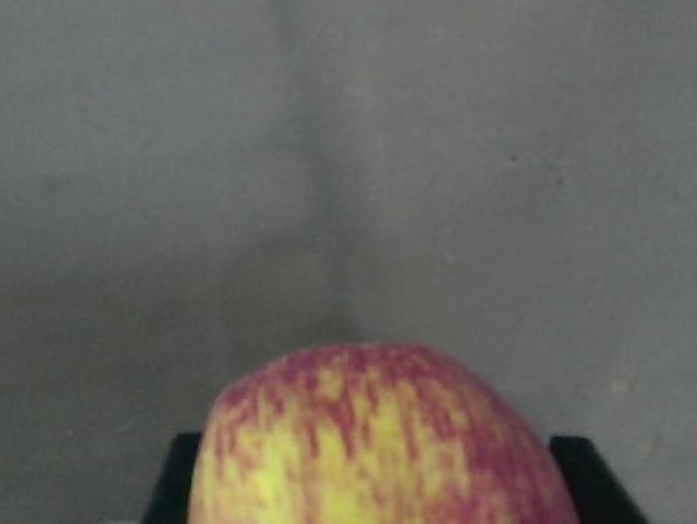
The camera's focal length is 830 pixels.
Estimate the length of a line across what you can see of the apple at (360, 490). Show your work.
Actual size ≈ 5.1 cm
Endpoints: (192, 490), (565, 490)
Apparent size = 565 - 192 = 373 px
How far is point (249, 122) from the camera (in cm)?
14.5
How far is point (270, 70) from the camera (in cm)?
14.3
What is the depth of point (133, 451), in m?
0.157
